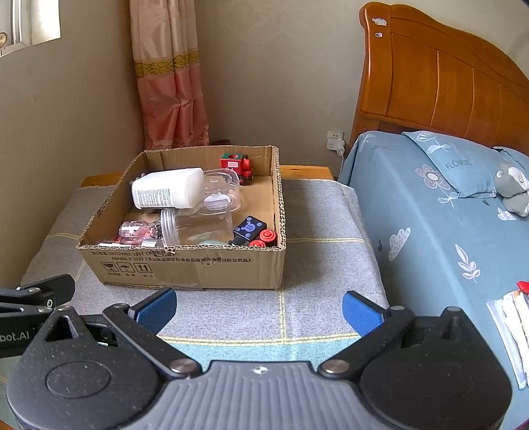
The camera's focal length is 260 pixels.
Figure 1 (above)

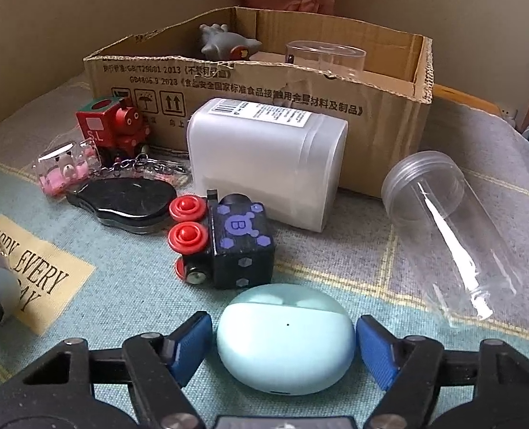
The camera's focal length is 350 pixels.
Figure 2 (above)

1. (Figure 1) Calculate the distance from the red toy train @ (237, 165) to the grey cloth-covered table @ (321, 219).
16.8 cm
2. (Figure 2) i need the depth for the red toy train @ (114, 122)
23.0 cm
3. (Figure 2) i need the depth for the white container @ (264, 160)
18.3 cm
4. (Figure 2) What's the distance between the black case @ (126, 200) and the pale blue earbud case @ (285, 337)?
13.9 cm
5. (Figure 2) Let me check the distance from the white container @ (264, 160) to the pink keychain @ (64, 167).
15.2 cm
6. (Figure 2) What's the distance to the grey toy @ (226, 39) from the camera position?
32.3 cm
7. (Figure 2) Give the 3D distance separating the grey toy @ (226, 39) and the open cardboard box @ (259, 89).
16.0 cm
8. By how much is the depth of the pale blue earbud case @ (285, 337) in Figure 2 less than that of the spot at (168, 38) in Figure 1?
52.5 cm
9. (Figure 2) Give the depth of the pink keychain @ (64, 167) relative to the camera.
22.6 cm
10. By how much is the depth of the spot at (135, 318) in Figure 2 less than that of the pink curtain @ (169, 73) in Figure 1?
57.0 cm
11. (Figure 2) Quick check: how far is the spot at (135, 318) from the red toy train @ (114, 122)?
14.1 cm
